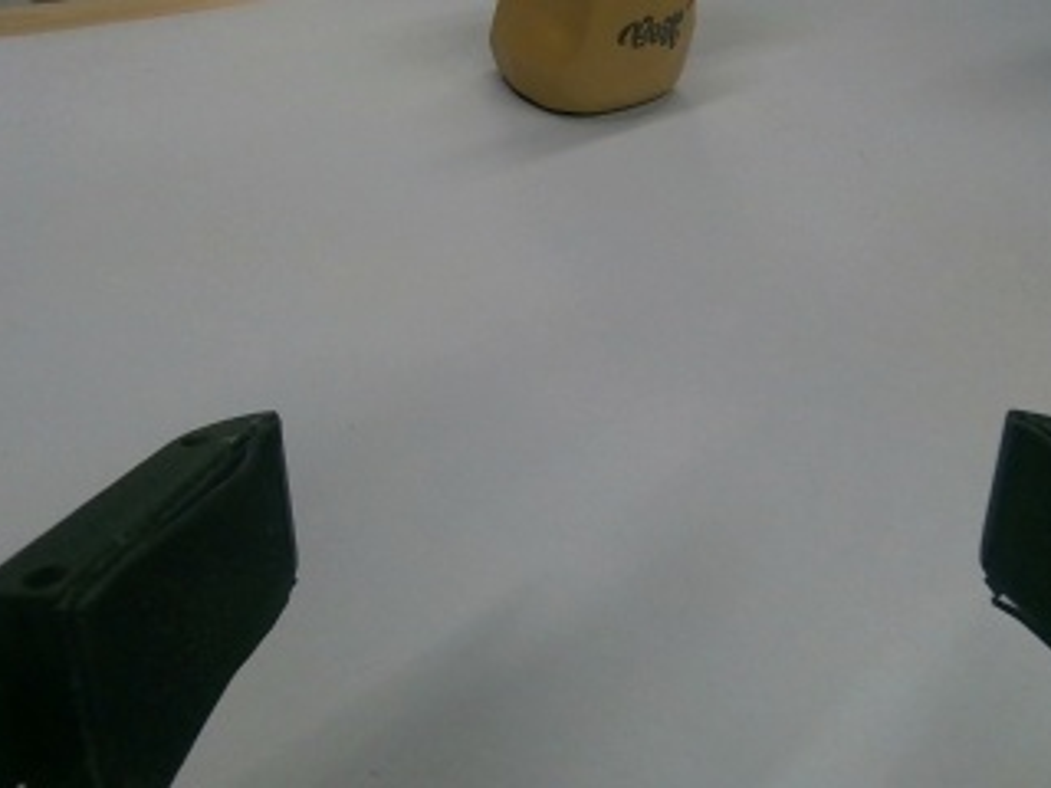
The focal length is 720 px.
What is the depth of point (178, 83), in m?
0.28
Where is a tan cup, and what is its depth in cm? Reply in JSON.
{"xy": [589, 54], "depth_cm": 27.1}
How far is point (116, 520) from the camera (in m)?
0.06
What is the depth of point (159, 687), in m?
0.06
